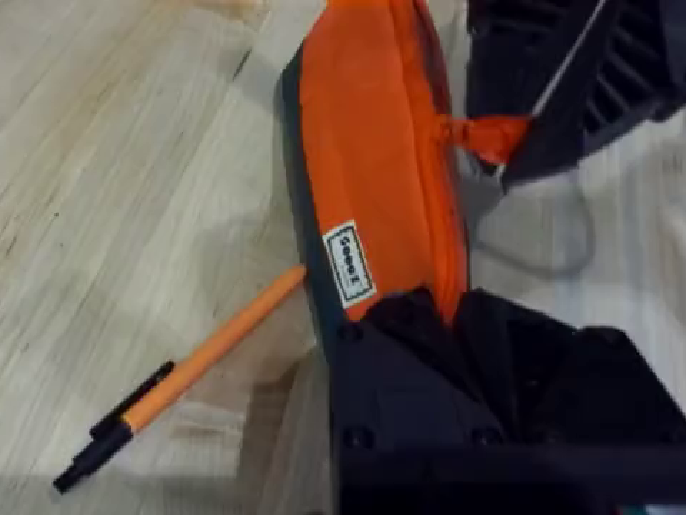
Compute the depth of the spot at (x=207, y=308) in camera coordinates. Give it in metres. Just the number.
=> 0.252
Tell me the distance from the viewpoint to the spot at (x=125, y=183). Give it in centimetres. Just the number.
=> 26.7
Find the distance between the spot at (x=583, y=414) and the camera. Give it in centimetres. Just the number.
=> 11.4
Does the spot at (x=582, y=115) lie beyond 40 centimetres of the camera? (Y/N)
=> N
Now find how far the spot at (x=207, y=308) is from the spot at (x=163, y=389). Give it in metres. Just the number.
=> 0.046
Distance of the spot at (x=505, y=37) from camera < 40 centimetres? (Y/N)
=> Y
